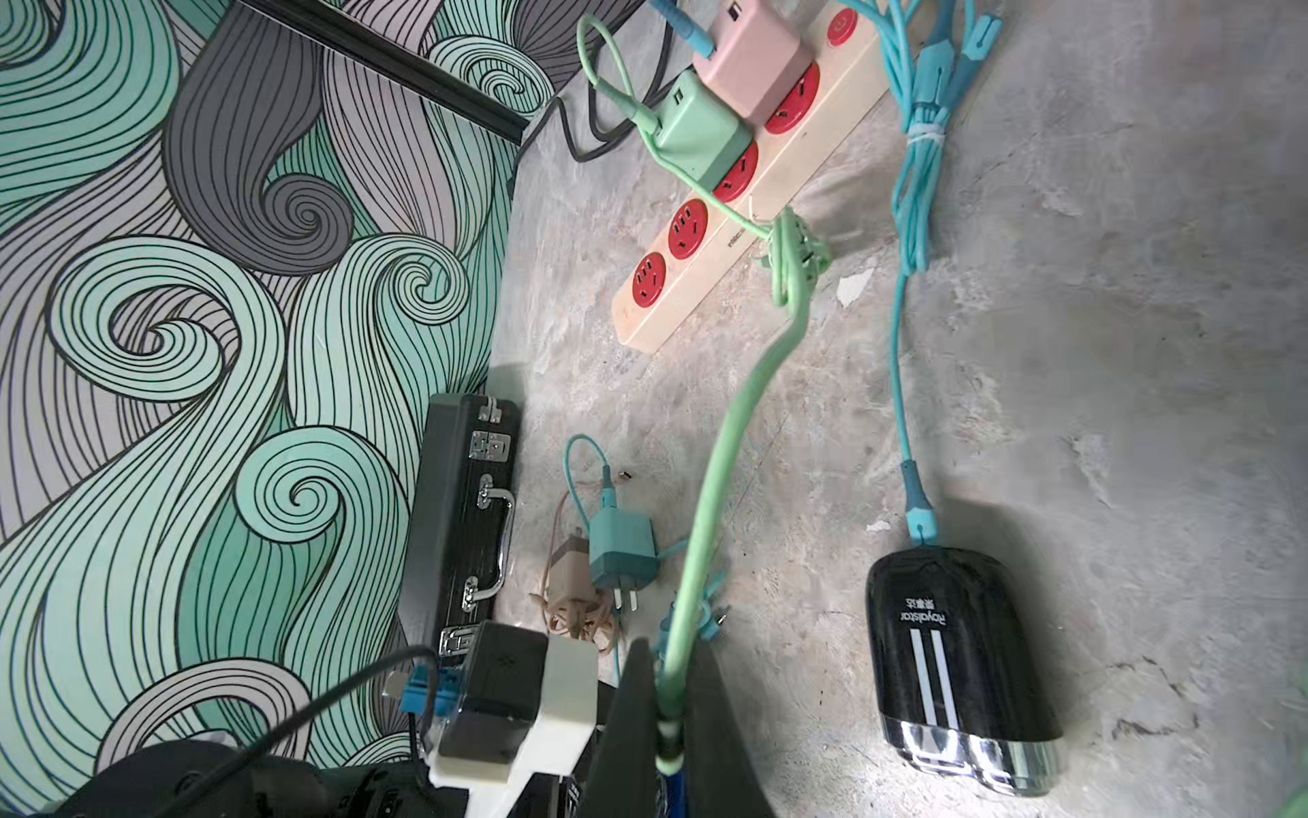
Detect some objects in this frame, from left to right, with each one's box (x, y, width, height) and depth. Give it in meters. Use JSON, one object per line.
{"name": "black case", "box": [398, 395, 122, 255], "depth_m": 0.499}
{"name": "black cable", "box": [518, 24, 158, 140], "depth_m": 0.459}
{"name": "green charger", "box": [577, 15, 175, 175], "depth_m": 0.252}
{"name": "teal charger", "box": [589, 466, 70, 144], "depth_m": 0.297}
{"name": "beige power strip", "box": [612, 2, 276, 352], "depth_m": 0.291}
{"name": "pink charger", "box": [693, 0, 121, 126], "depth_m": 0.225}
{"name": "blue cable", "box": [841, 0, 160, 545], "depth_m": 0.191}
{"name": "black electric shaver", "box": [867, 546, 196, 250], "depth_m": 0.154}

